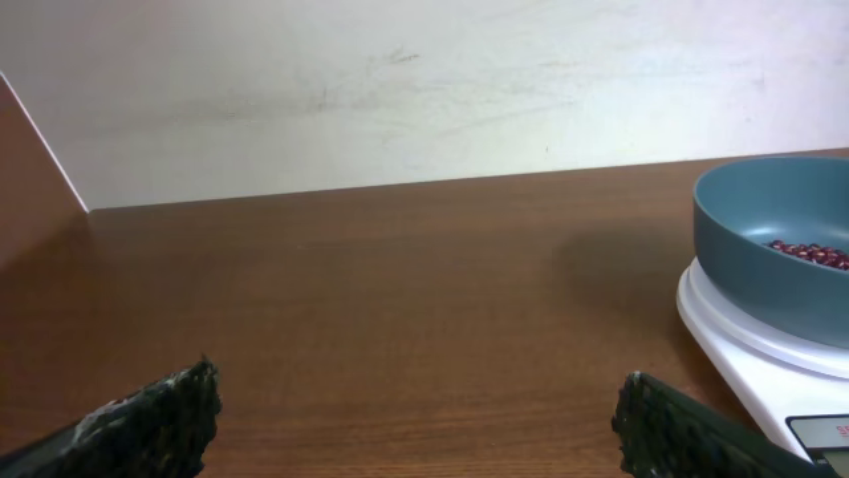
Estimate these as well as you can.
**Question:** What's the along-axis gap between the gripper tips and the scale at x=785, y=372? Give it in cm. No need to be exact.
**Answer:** approx. 13 centimeters

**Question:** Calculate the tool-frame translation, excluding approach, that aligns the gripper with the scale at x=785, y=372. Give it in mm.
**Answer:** right by 219 millimeters / down by 113 millimeters

